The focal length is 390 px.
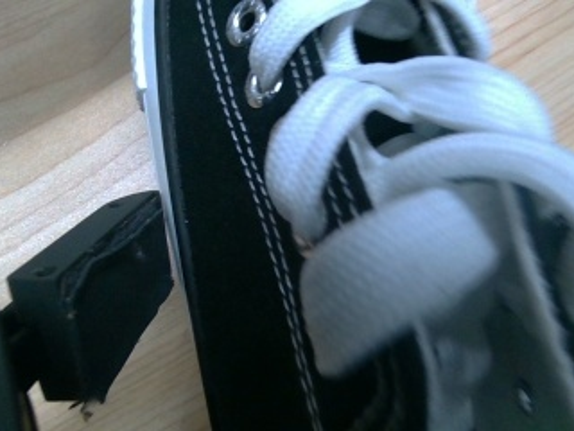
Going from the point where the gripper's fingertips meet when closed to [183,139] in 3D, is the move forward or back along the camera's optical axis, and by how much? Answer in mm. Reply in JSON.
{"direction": "back", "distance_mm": 28}

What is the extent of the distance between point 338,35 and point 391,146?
2.3 cm

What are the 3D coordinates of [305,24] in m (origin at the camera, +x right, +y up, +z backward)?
(0.003, 0.032, -0.065)

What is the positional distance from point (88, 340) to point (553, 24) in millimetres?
172

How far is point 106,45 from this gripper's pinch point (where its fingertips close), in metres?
0.086

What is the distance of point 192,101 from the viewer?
78mm

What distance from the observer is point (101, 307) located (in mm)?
70

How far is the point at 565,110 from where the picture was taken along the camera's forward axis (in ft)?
0.431

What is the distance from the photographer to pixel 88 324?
6.7cm

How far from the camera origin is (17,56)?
0.404 feet

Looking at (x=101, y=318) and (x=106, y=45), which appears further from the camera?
(x=106, y=45)

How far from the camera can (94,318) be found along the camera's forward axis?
68 millimetres

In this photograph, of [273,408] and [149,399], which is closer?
[273,408]

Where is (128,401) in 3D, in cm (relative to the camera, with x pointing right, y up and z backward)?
(-4.6, -5.4, -11.6)

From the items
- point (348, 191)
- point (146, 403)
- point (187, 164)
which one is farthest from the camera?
point (146, 403)

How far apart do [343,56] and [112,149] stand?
85 millimetres

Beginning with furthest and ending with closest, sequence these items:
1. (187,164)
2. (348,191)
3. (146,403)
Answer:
(146,403)
(187,164)
(348,191)

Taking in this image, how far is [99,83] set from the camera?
0.124 m

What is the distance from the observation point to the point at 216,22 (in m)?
0.074

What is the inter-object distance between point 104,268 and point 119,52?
8.3cm

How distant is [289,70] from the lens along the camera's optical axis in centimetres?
6.7

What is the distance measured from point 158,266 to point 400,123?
2.35 inches

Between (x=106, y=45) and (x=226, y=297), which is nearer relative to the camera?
(x=226, y=297)

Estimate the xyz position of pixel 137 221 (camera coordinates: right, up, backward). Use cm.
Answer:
(-3.0, -0.1, -8.2)

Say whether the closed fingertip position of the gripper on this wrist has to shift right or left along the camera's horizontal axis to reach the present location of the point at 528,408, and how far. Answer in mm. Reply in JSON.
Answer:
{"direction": "right", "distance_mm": 22}

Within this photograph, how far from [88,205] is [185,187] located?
0.185 feet

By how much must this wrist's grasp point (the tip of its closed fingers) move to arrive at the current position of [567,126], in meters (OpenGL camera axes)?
(0.087, 0.027, -0.024)
